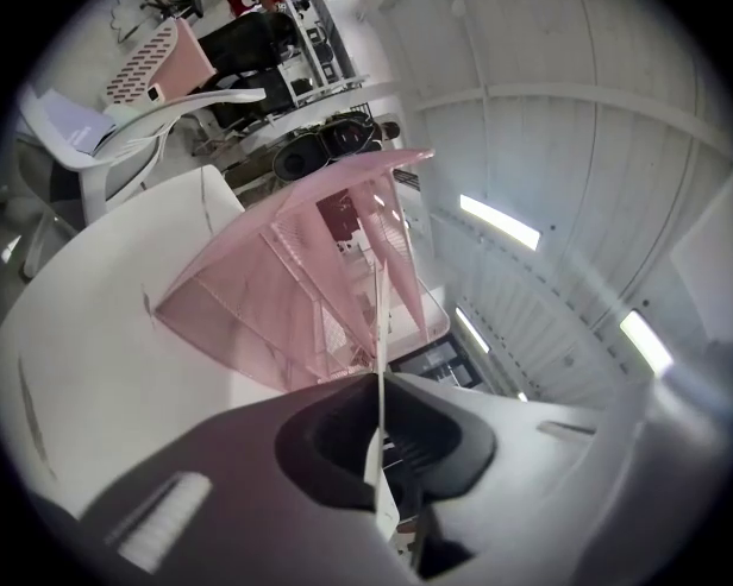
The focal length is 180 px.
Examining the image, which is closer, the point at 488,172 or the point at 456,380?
the point at 488,172

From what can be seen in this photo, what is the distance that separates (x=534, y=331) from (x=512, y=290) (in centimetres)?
72.2

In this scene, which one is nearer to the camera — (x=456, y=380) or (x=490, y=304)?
(x=490, y=304)

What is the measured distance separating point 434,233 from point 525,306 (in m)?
2.502

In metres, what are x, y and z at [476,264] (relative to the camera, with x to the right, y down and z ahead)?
(2.057, -0.529, 3.008)

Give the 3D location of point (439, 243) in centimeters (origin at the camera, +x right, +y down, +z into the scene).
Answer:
(177.6, -121.6, 407.4)

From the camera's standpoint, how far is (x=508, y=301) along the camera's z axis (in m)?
2.497

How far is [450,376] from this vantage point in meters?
4.607

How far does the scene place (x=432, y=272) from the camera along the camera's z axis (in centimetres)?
398.9

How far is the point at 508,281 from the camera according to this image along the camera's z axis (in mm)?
2321

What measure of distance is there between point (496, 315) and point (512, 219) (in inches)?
89.10

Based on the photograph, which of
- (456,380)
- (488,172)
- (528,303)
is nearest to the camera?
(488,172)

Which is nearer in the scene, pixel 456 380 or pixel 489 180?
pixel 489 180

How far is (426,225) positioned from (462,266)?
122.1 cm

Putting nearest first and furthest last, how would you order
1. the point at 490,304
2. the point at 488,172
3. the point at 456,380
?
the point at 488,172, the point at 490,304, the point at 456,380

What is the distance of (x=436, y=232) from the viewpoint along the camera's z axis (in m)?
3.877

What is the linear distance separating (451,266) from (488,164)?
8.184 ft

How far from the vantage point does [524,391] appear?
8.017 ft

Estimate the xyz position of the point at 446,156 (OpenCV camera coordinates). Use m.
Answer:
(1.288, -2.224, 2.317)

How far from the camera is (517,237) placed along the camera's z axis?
1.419 m

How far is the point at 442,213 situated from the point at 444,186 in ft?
1.889

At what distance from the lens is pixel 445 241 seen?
12.307 ft

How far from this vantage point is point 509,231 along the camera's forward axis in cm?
147.5
